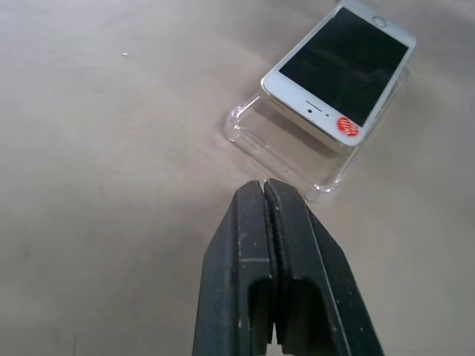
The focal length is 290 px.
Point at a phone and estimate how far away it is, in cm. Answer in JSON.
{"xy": [338, 70], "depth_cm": 15.1}
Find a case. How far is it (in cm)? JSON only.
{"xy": [286, 148], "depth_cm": 13.5}
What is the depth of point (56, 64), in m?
0.129
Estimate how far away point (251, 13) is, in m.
0.175
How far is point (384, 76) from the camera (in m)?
0.158
